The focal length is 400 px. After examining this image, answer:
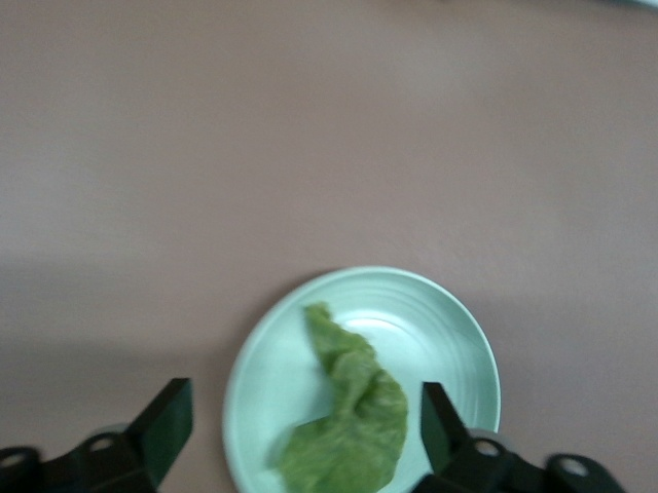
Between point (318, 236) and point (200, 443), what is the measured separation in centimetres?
16.0

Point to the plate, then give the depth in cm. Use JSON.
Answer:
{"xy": [462, 329], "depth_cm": 30.1}

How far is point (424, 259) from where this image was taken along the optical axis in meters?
0.308

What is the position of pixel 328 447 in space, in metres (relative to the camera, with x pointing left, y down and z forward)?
(0.003, 0.132, 0.267)

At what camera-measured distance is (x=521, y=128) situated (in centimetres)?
33.5

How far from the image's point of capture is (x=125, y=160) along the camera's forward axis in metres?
0.260

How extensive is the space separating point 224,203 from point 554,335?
289 mm

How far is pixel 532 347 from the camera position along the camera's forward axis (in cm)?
33.0

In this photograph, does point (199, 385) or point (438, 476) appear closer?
point (438, 476)

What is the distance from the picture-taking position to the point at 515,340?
32.6 centimetres

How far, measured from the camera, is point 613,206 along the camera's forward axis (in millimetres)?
356

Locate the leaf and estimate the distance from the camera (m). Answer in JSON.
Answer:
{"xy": [351, 410], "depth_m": 0.271}

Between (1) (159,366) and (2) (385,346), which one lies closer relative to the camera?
(1) (159,366)

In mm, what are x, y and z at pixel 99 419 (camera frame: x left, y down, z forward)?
(147, 107, 249)

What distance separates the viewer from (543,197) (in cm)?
33.8

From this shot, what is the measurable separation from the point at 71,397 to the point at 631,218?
0.467m

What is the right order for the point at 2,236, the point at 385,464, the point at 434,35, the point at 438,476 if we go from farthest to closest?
the point at 434,35
the point at 385,464
the point at 2,236
the point at 438,476

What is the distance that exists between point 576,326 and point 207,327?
0.999 feet

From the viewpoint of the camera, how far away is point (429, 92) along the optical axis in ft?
1.037
